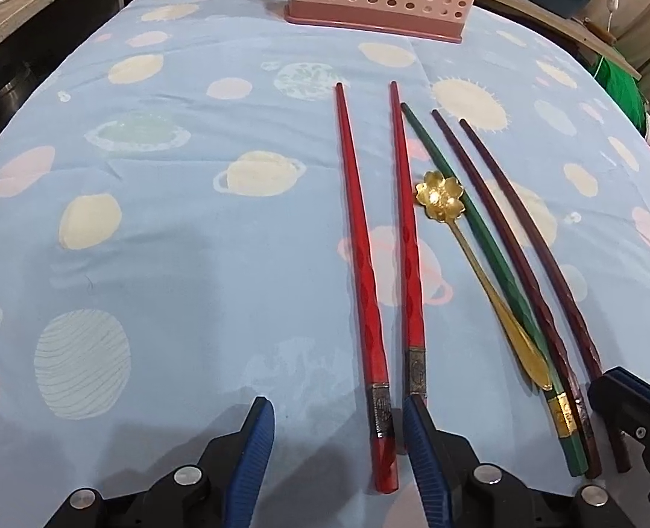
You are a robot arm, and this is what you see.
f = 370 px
Q1. Tell me if the spot at pixel (542, 515) is nearer to the camera than 1 inch. Answer yes or no.
A1. no

Q2. Find the distance between the spot at pixel (618, 84) and the spot at pixel (296, 122). I need it in inches.
A2. 41.0

Q3. Give an estimate of the distance between the spot at pixel (600, 223) and the spot at pixel (222, 115). I need it in inches.
A3. 10.2

Q4. what's the real distance the spot at pixel (532, 442) to the spot at pixel (436, 314)
I need it in inches.
A4. 2.8

Q5. Give the depth of the spot at pixel (532, 442) relative to the camera. I need it in inches.
A5. 4.9

